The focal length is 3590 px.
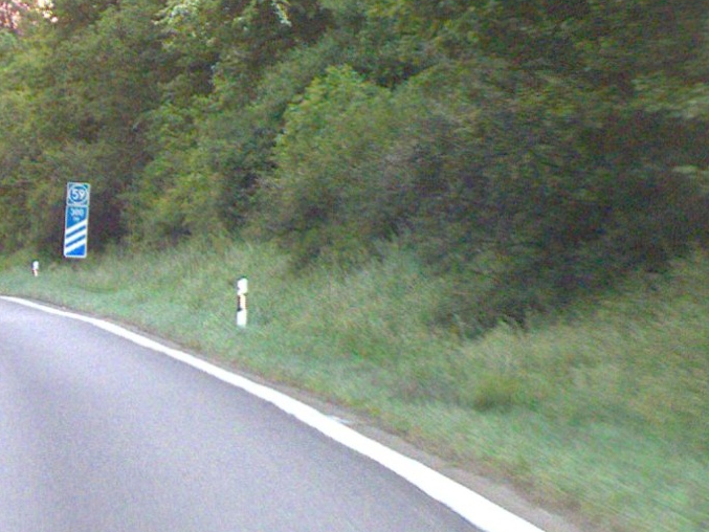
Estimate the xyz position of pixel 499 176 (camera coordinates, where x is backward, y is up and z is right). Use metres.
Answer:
(-51.18, 1.27, 2.05)

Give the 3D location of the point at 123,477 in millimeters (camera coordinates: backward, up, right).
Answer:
(-22809, -1339, -1473)

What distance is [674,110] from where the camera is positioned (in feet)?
121

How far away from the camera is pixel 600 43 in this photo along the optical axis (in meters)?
41.1

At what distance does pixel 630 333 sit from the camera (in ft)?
113

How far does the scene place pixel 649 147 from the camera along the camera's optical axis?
39.9m

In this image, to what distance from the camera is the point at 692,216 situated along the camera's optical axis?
38.2m

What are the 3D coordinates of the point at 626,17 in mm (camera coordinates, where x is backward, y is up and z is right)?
(-37502, 2569, 2824)

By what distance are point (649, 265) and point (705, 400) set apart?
39.3 feet

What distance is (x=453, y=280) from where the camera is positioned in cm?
4882

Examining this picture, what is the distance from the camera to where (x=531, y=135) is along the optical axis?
40320 millimetres

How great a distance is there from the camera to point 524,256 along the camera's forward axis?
46224 mm

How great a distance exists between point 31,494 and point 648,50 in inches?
653

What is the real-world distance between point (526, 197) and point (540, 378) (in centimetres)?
1180

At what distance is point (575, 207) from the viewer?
4231cm
